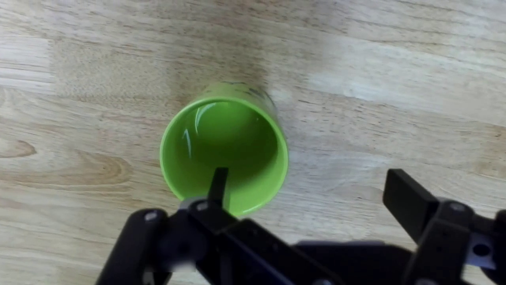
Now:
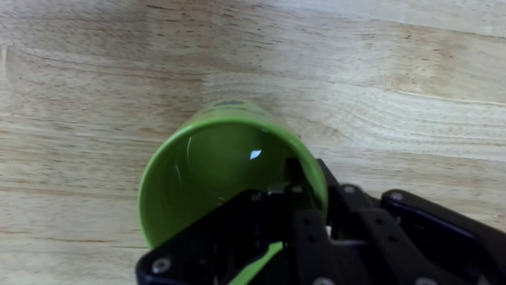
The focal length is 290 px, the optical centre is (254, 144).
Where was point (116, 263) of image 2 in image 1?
hidden
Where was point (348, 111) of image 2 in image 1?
[435, 185]
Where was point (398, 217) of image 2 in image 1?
on the gripper
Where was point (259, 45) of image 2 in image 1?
[377, 133]
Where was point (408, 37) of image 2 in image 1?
[498, 135]
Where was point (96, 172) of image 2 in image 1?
hidden
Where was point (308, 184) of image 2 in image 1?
on the gripper
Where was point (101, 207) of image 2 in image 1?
hidden
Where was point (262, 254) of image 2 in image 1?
on the gripper
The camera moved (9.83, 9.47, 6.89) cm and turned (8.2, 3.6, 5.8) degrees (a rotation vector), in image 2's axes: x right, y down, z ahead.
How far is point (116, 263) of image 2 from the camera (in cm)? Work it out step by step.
Same point in image 1: hidden, so can't triangulate
Depth by eye ≈ 24.7 cm
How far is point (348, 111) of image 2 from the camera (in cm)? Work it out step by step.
Same point in image 1: (435, 185)
Lens distortion: small
Without the rotation = (435, 185) rotated by (-8.2, -3.6, -5.8) degrees = (420, 208)
Disparity in y = 208 − 111 = 97 px
Pixels from centre = 208 − 144 = 64 px
Depth = (focal length × move down − pixels from centre × move ahead) ÷ disparity = (290 × 9.47 − 64 × 6.89) ÷ 97 = (2746.3 − 440.96) ÷ 97 = 2305.34 ÷ 97 = 23.8 cm
